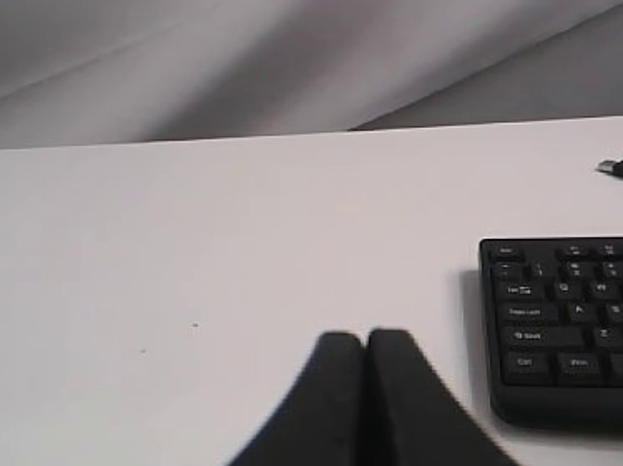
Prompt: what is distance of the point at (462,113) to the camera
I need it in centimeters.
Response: about 83.1 cm

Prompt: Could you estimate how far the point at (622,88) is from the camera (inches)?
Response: about 32.1 in

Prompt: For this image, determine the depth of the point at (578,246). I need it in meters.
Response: about 0.429 m

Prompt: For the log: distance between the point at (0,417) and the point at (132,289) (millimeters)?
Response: about 107 mm

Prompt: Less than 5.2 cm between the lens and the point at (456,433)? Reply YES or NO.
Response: NO

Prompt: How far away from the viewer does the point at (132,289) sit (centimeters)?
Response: about 49.6 cm

